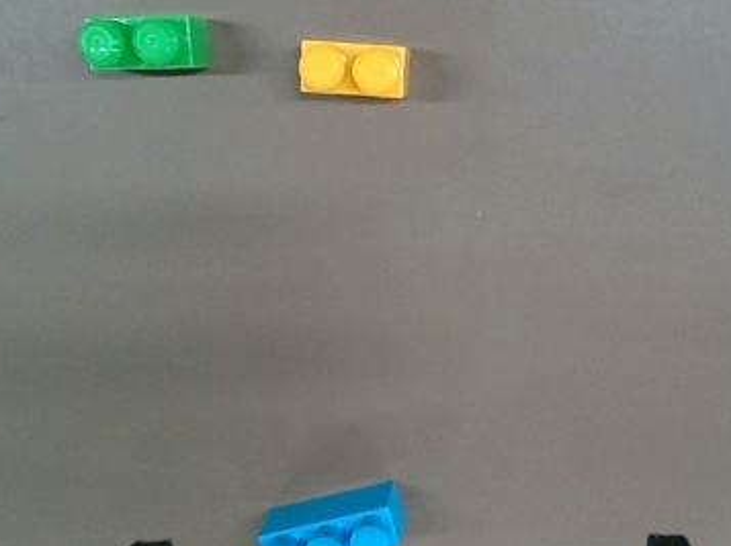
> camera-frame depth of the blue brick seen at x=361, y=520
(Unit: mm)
546
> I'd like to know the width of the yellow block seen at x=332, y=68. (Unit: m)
0.032
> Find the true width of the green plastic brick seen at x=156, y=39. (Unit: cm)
3.0
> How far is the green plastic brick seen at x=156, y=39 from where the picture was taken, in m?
0.455
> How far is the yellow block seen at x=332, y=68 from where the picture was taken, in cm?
46.8
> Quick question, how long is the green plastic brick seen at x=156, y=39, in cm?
7.3
